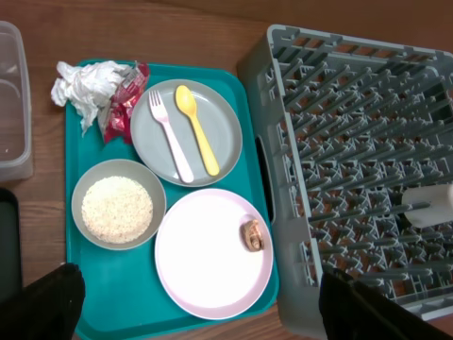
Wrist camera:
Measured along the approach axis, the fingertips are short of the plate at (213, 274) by 10.7 inches.
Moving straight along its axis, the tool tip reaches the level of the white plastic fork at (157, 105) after 16.6 inches.
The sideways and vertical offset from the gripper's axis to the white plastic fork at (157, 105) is 2.9 inches to the left and 2.0 inches down.
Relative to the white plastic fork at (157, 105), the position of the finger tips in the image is lower.
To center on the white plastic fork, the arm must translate left.
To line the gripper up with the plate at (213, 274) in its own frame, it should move 0.6 inches to the right and 10.5 inches down.
